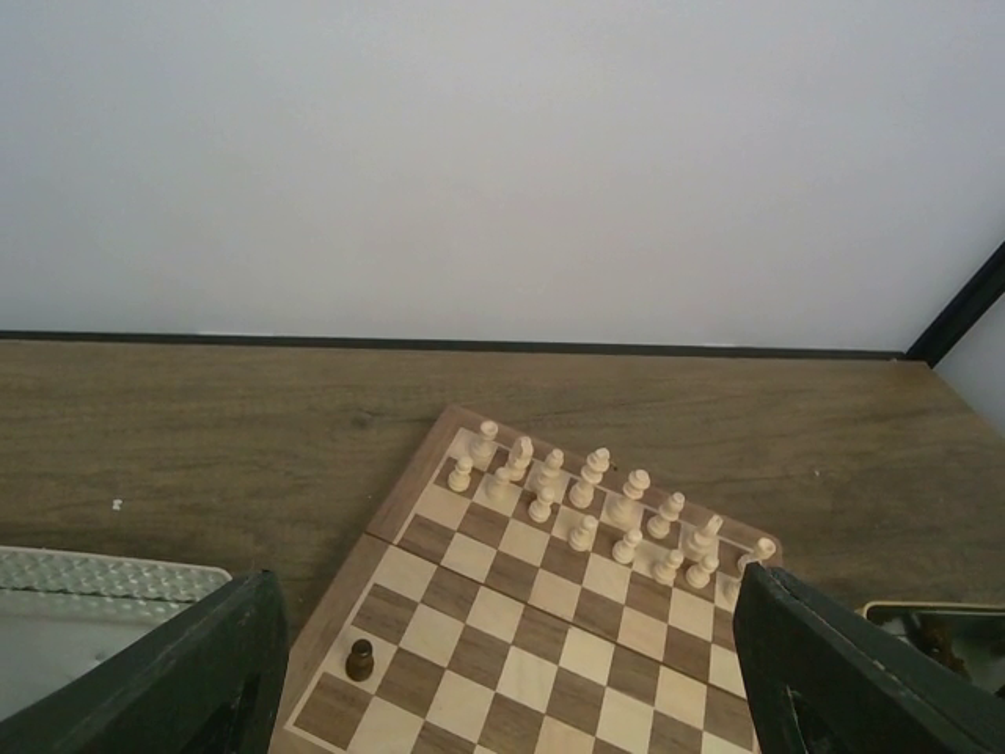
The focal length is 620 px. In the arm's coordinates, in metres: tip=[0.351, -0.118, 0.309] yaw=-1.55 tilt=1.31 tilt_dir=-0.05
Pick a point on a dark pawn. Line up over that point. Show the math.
Dark pawn: at (361, 658)
Going straight down, the gripper lands: below the image
Offset right in the image ~ -0.023 m
Offset up in the image ~ 0.103 m
Image right, in the arm's axes = (cos(yaw), sin(yaw)) = (cos(-1.55), sin(-1.55)) = (0.021, -1.000)
Image up, in the arm's axes = (-sin(yaw), cos(yaw)) = (1.000, 0.021)
Move = offset right * image right + offset up * image up = -0.023 * (0.021, -1.000) + 0.103 * (1.000, 0.021) = (0.103, 0.025) m
Target = tip + move = (0.351, -0.118) + (0.103, 0.025) = (0.454, -0.093) m
Distance to move = sqrt(0.103**2 + 0.025**2) = 0.106 m
Lined up before the move (within 0.02 m)? 0.106 >= 0.02, so no
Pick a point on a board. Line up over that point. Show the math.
Board: at (518, 643)
Going straight down, the gripper lands: below the image
Offset right in the image ~ 0.069 m
Offset up in the image ~ 0.131 m
Image right, in the arm's axes = (cos(yaw), sin(yaw)) = (cos(-1.55), sin(-1.55)) = (0.021, -1.000)
Image up, in the arm's axes = (-sin(yaw), cos(yaw)) = (1.000, 0.021)
Move = offset right * image right + offset up * image up = 0.069 * (0.021, -1.000) + 0.131 * (1.000, 0.021) = (0.132, -0.066) m
Target = tip + move = (0.351, -0.118) + (0.132, -0.066) = (0.483, -0.184) m
Distance to move = sqrt(0.132**2 + (-0.066)**2) = 0.148 m
Lined up before the move (within 0.02 m)? 0.148 >= 0.02, so no
